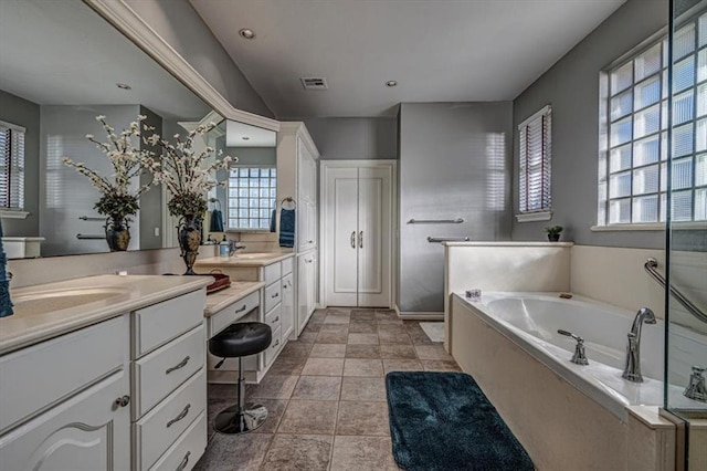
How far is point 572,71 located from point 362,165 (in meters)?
2.43

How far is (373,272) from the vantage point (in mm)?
4359

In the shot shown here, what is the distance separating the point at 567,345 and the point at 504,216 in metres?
1.94

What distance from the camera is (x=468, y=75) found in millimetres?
3199

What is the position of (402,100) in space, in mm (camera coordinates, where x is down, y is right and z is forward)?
(-1645, 598, 3756)

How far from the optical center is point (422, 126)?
3.85 metres

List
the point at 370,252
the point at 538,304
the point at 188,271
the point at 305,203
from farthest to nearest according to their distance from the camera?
the point at 370,252 > the point at 305,203 > the point at 538,304 > the point at 188,271

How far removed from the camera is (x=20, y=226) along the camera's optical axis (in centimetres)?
111

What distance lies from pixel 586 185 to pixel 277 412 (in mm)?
2868

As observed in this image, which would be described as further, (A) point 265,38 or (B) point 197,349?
(A) point 265,38

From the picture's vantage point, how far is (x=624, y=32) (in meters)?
2.17

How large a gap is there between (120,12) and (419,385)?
106 inches

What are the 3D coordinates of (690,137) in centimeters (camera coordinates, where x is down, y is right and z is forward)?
(-34, 116, 106)

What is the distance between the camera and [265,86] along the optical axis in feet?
11.1

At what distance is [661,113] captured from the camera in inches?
77.0

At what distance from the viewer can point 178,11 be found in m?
1.97

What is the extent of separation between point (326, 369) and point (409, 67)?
287cm

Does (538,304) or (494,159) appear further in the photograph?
(494,159)

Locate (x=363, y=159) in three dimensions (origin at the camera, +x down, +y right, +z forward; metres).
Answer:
(-1.05, 0.15, 4.29)

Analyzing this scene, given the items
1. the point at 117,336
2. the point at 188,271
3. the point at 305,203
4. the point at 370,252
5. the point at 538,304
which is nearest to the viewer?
the point at 117,336

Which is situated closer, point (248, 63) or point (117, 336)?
point (117, 336)

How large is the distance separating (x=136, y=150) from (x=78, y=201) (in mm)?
384

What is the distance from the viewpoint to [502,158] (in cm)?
383
